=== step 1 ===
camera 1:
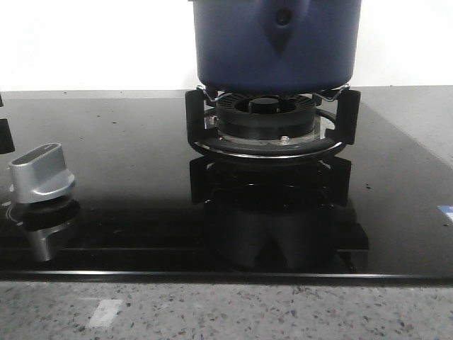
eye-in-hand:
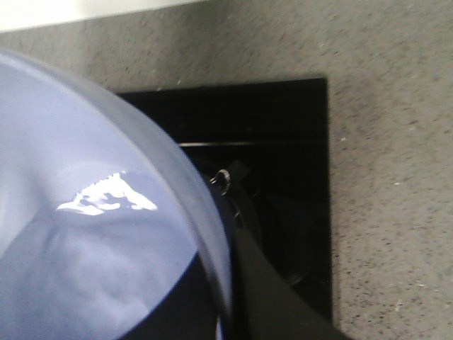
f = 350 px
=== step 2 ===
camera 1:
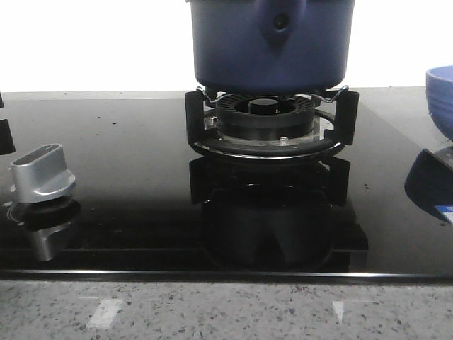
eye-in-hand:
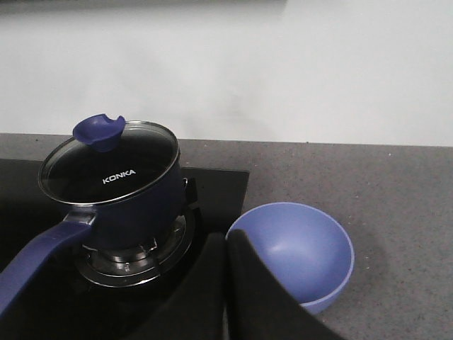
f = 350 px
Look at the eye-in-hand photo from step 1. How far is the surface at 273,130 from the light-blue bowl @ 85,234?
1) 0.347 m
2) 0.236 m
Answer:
2)
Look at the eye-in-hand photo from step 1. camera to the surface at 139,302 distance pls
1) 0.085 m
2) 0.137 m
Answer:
2)
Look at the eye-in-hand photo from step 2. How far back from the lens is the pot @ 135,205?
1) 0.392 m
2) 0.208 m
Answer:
1)
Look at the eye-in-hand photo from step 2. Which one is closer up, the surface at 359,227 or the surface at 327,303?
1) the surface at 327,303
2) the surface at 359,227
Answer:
1)
